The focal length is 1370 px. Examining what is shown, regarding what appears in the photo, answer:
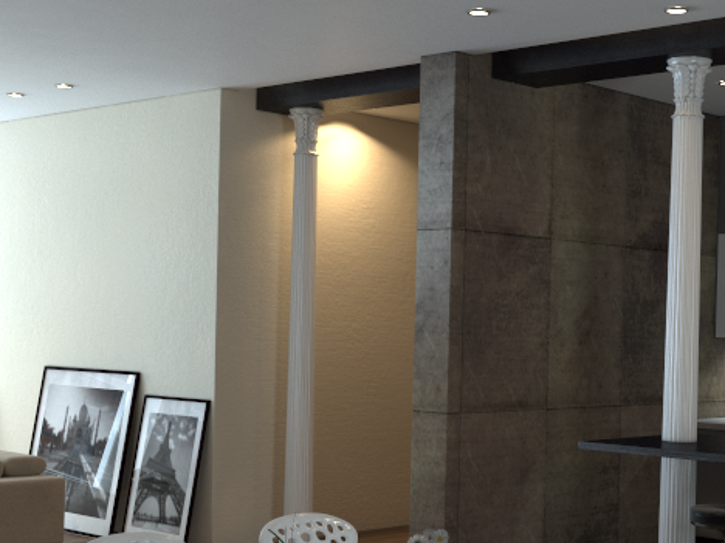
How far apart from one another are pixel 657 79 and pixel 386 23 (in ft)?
6.60

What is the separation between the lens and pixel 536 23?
6.79m

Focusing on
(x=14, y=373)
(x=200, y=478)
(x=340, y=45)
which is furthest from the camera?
(x=14, y=373)

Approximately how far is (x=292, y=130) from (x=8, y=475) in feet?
9.83

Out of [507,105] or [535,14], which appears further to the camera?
[507,105]

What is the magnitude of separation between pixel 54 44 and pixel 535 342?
3.16m

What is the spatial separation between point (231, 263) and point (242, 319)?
1.22 feet

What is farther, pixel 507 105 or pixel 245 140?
pixel 245 140

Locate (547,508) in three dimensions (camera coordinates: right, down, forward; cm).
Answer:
(110, 141, 803)

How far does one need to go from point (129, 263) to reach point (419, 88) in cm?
266

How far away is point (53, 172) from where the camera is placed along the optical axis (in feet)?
34.2

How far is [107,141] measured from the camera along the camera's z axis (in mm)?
9919

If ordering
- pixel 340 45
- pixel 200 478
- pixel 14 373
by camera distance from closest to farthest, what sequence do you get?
pixel 340 45, pixel 200 478, pixel 14 373

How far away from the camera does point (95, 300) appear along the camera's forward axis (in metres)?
9.95

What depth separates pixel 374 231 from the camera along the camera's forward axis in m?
9.93

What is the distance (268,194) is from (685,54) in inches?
131

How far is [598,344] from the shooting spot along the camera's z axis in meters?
8.39

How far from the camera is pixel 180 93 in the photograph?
930 cm

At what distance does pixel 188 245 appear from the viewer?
30.2ft

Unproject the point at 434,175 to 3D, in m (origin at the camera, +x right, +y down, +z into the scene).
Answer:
(0.40, -0.53, 7.60)

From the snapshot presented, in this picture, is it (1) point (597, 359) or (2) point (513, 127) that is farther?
(1) point (597, 359)

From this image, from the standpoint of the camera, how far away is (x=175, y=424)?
30.0ft

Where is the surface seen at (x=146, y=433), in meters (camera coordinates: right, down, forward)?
(-1.45, 1.10, 9.35)
